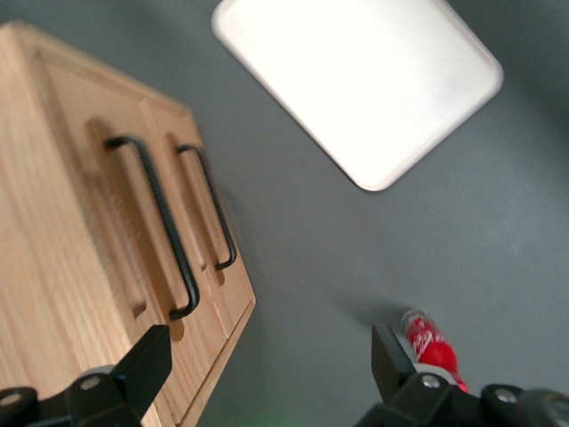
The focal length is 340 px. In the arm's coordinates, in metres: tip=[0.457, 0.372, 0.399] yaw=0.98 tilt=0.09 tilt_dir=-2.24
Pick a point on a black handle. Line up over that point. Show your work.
Black handle: pixel (113, 142)
Going straight down, the gripper lands at: (306, 215)
Offset right in the picture ≈ -0.150 m
Offset up in the picture ≈ 0.099 m
Picture right, in the arm's axes = (cos(yaw), sin(yaw)) = (cos(0.98), sin(0.98)) = (0.557, 0.830)
Picture up, in the arm's axes = (-sin(yaw), cos(yaw)) = (-0.830, 0.557)
Move = offset right × picture right + offset up × picture up = -0.150 × (0.557, 0.830) + 0.099 × (-0.830, 0.557) = (-0.166, -0.069) m
Goal = tip + move = (0.457, 0.372) + (-0.166, -0.069) = (0.291, 0.303) m
Length of the move = √((-0.166)² + (-0.069)²) = 0.180 m
Lined up before moving (within 0.02 m)? 0.180 ≥ 0.02, so no
